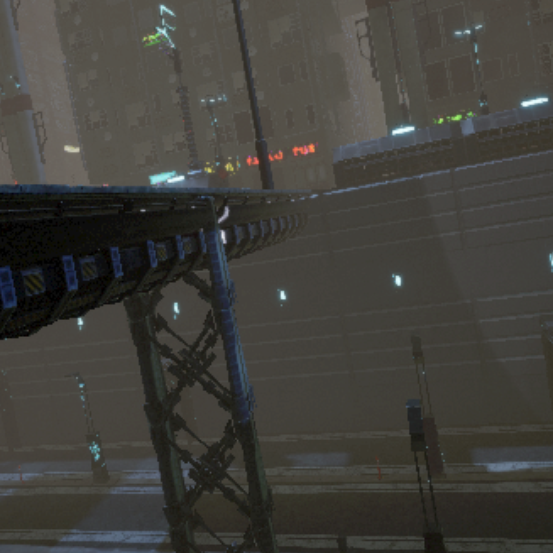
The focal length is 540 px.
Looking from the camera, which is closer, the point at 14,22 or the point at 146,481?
the point at 146,481

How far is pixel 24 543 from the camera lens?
21.8 meters

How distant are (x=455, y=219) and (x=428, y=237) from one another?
1419mm

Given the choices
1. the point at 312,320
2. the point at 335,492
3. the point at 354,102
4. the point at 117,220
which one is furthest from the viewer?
the point at 354,102

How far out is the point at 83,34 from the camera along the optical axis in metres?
38.6

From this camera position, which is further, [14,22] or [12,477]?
[14,22]

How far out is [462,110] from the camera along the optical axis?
112ft

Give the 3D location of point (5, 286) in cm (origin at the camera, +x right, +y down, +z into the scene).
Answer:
(-347, 12, 670)

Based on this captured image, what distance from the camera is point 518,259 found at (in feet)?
81.2

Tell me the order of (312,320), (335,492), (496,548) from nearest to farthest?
(496,548) < (335,492) < (312,320)

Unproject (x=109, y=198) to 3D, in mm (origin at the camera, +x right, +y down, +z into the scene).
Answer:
(-3224, -1502, 10077)

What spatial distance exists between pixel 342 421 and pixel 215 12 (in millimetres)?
27548

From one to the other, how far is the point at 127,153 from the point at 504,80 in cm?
2635

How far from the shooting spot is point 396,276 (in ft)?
85.2

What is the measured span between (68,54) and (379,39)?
23.9 m

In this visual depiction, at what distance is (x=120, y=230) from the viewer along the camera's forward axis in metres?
9.44

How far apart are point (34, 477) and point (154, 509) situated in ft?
30.2

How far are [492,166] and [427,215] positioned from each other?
3.44 metres

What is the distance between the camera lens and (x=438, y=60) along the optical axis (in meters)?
32.9

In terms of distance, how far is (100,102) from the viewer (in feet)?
128

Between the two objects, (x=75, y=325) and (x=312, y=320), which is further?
(x=75, y=325)

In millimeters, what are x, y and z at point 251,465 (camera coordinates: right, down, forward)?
(-734, 5020, 14667)

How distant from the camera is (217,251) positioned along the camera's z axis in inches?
559
